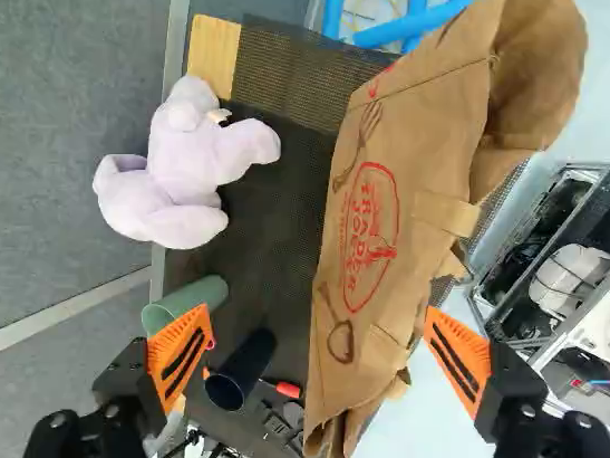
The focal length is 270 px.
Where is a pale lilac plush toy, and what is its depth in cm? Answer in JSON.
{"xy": [160, 198], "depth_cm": 41.7}
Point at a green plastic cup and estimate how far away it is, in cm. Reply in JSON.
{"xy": [210, 290], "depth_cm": 57.8}
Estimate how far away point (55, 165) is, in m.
0.39
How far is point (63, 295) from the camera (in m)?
0.48
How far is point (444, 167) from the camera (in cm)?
17.9
